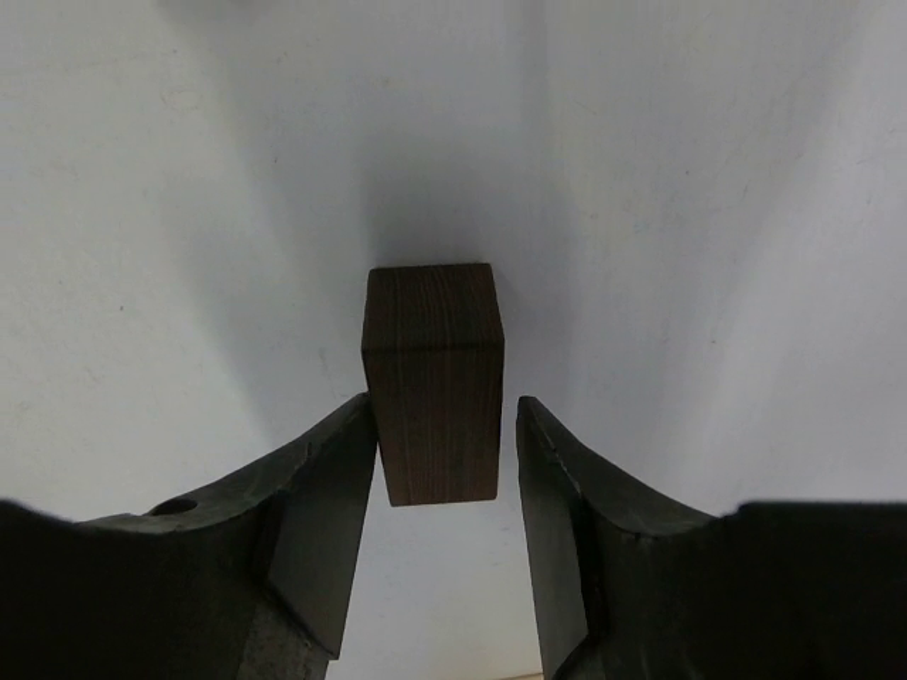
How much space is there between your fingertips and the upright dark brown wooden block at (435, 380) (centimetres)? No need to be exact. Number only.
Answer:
3
